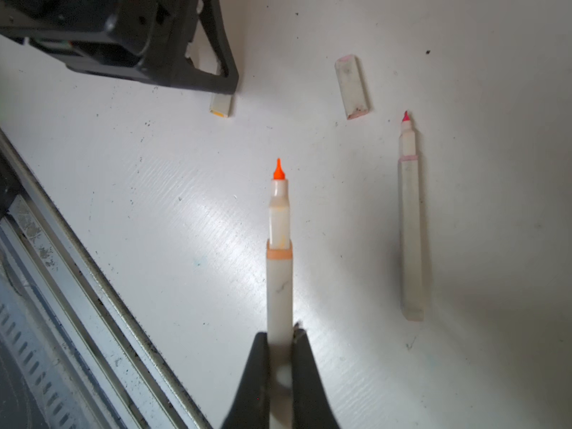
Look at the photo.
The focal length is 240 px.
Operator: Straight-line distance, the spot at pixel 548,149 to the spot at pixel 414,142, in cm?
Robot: 7
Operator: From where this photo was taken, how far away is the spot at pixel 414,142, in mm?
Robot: 149
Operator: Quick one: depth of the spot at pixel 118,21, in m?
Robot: 0.08
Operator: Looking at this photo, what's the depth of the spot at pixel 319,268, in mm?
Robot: 172
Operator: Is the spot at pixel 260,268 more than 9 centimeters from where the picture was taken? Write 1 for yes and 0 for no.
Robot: 1
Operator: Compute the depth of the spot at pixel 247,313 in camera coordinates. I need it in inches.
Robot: 7
